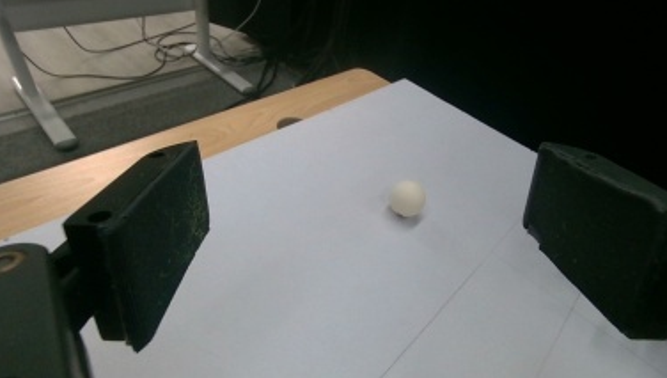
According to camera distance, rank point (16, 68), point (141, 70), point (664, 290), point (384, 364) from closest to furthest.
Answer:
1. point (664, 290)
2. point (384, 364)
3. point (16, 68)
4. point (141, 70)

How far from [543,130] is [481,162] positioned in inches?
29.53

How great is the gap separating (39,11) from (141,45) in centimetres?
66.4

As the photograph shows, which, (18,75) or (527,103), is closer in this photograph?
(527,103)

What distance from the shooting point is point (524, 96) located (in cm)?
117.5

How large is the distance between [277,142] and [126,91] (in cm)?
156.2

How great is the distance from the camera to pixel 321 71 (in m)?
1.70

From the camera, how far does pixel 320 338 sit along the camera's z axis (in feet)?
1.02

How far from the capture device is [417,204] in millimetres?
412

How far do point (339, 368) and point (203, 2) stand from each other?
195.4 cm

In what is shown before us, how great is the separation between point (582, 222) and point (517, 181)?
1.590 ft

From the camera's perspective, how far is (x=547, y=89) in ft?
3.64

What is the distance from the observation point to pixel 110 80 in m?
1.79

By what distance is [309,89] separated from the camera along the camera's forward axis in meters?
0.66

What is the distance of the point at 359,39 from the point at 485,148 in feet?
3.94

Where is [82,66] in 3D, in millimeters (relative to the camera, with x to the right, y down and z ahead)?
(-1186, -579, 1841)

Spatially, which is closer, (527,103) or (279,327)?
(279,327)

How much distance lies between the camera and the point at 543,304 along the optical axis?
0.37 metres

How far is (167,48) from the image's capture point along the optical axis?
6.883 ft

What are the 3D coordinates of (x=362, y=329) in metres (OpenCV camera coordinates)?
(0.025, 0.119, 0.323)

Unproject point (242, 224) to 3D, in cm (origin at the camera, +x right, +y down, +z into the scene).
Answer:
(-9.1, 3.6, 38.8)

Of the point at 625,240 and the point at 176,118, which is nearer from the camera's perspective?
the point at 625,240

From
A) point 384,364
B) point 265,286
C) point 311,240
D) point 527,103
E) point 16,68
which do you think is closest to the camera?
point 384,364
